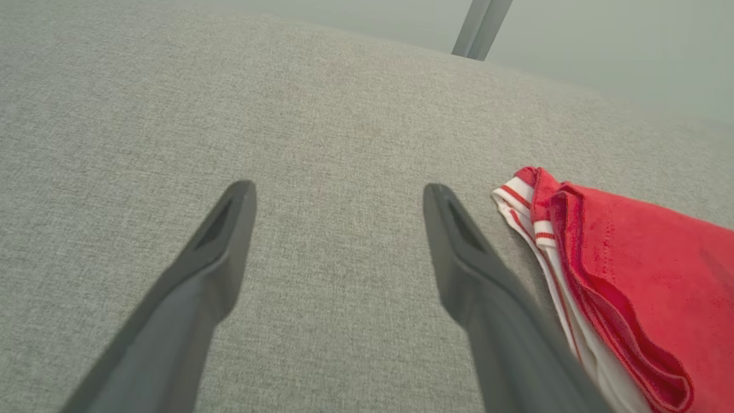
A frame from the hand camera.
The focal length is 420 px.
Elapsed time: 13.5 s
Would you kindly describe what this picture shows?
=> A robot gripper's two grey fingers reach over a grey textured surface, with folded red fabric and white fabric with red stripes lying at the right.
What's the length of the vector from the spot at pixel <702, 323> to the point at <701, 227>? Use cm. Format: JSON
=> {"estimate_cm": 6.1}
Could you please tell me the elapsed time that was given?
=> 13.5 s
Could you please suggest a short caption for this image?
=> Gripper beside folded red and white fabric
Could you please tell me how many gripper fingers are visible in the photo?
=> Two gripper fingers are visible.
